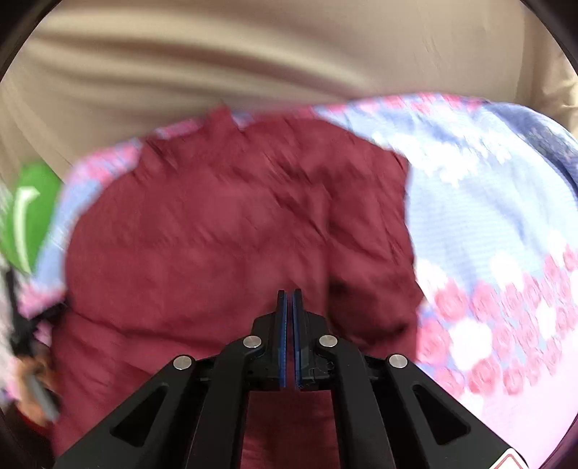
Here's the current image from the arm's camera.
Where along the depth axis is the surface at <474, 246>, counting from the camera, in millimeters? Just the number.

138

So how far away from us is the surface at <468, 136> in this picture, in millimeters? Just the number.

187

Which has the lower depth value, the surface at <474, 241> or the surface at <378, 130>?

surface at <474, 241>

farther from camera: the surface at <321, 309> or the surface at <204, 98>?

surface at <204, 98>

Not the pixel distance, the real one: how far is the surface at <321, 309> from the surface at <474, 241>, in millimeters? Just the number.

140

